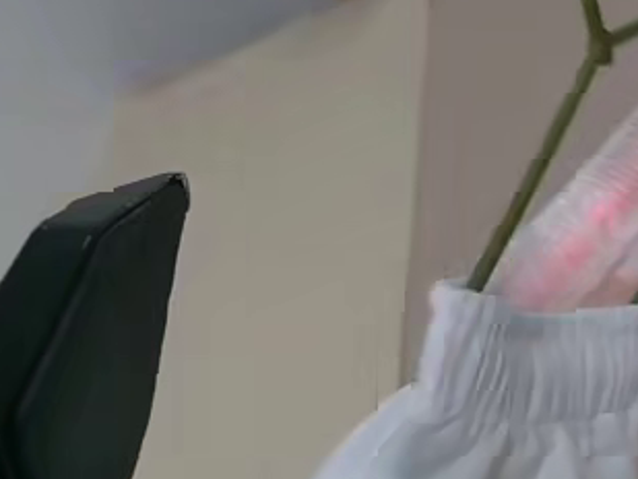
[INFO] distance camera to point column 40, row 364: 6.7 cm
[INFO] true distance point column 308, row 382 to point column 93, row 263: 39.0 cm
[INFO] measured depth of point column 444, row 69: 61.2 cm
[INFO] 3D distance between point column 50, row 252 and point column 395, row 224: 43.9 cm
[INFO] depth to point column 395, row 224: 51.0 cm
